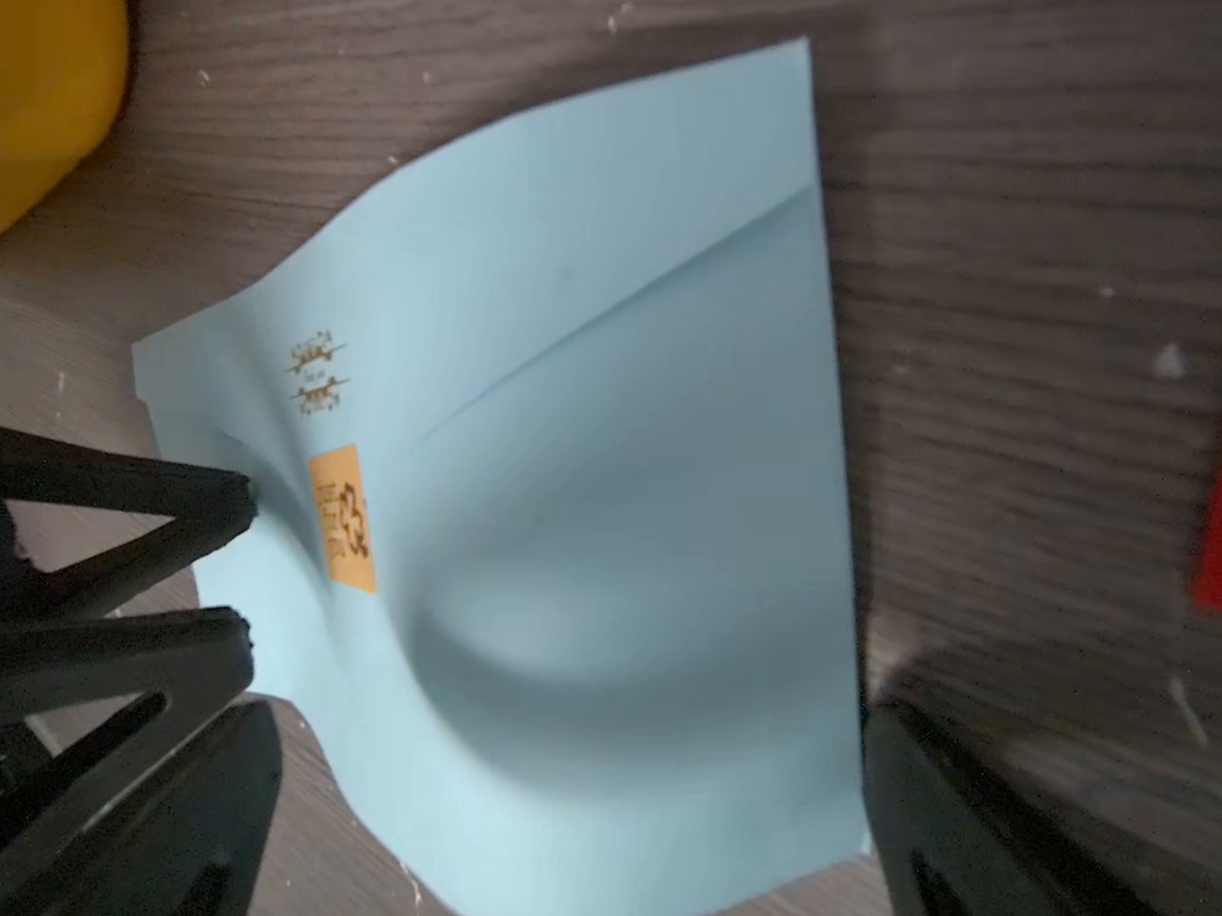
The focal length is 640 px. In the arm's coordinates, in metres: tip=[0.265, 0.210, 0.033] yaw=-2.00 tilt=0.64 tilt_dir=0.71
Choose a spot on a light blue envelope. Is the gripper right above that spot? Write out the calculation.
Light blue envelope: at (550, 324)
Where the gripper would land: (646, 675)
Offset right in the image ≈ -0.018 m
Offset up in the image ≈ 0.053 m
Image right, in the arm's axes = (cos(yaw), sin(yaw)) = (cos(-2.00), sin(-2.00)) = (-0.416, -0.909)
Image up, in the arm's axes = (-sin(yaw), cos(yaw)) = (0.909, -0.416)
Move = offset right × image right + offset up × image up = -0.018 × (-0.416, -0.909) + 0.053 × (0.909, -0.416) = (0.056, -0.006) m
Goal = tip + move = (0.265, 0.210) + (0.056, -0.006) = (0.321, 0.204) m
Distance to move = √(0.056² + (-0.006)²) = 0.056 m
Lined up (within 0.02 m)? 0.056 ≥ 0.02, so no
